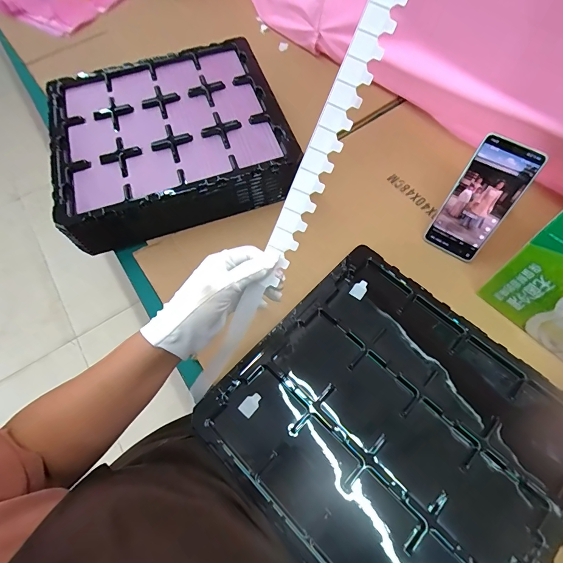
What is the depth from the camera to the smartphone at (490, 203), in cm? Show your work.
Edge pixels: (520, 144), (450, 254)
True span parallel to the image plane ≈ 18.1 cm
Span in the image = √((520 - 450)² + (254 - 144)²) = 130 px
Focal length ≈ 350 px
Distance from the camera = focal length · true span / span in the image = 350 · 18.1 / 130 = 48.7 cm
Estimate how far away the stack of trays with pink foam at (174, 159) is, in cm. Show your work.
Edge pixels: (52, 209), (302, 151)
True span parallel to the image plane ≈ 44.5 cm
Span in the image = √((302 - 52)² + (209 - 151)²) = 257 px
Distance from the camera = focal length · true span / span in the image = 350 · 44.5 / 257 = 60.6 cm
